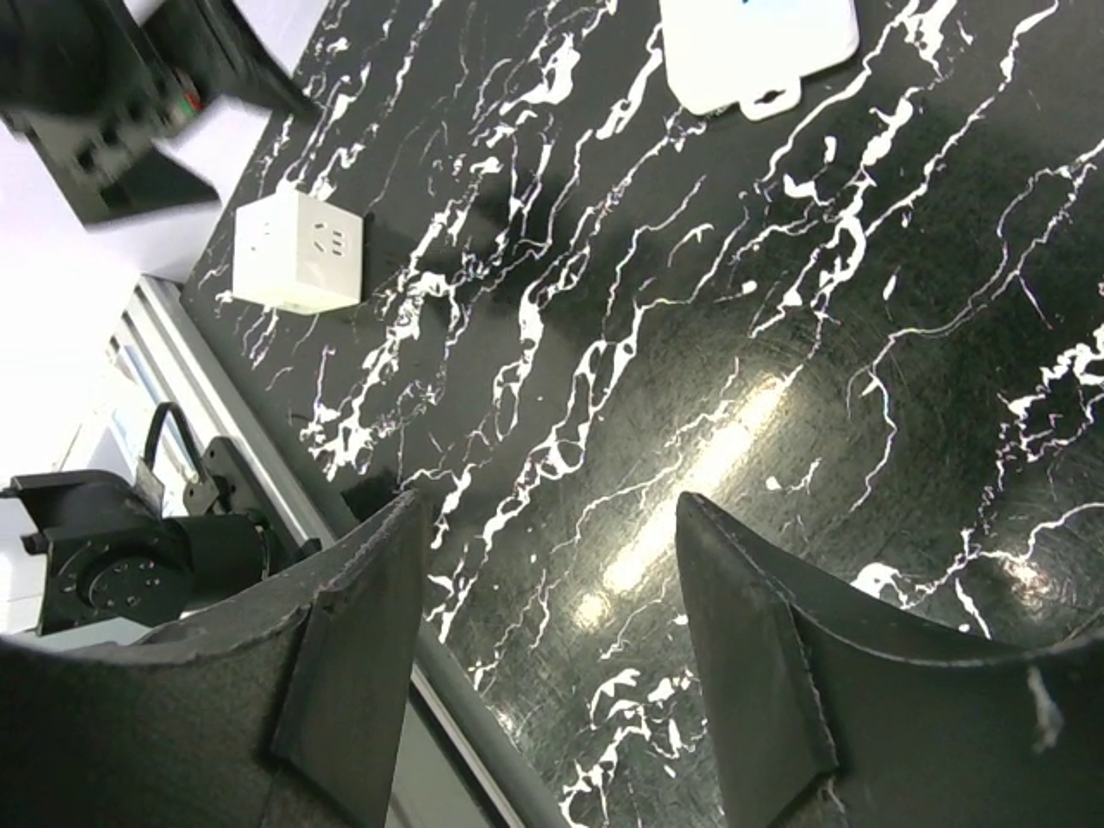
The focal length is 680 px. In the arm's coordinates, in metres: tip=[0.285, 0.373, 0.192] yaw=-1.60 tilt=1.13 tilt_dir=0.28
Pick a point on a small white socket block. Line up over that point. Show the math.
Small white socket block: at (297, 242)
Where the gripper would land: (772, 520)
Gap right in the image ~ -0.256 m
Gap up in the image ~ 0.170 m
Image right, in the arm's axes = (cos(yaw), sin(yaw)) = (cos(-1.60), sin(-1.60)) = (-0.029, -1.000)
Image up, in the arm's axes = (-sin(yaw), cos(yaw)) = (1.000, -0.029)
Move = gap right * image right + gap up * image up = -0.256 * (-0.029, -1.000) + 0.170 * (1.000, -0.029) = (0.177, 0.251) m
New position = tip + move = (0.285, 0.373) + (0.177, 0.251) = (0.462, 0.624) m
Length of the move = sqrt(0.177**2 + 0.251**2) = 0.307 m
Lined up to begin with (within 0.02 m)? 0.307 >= 0.02, so no
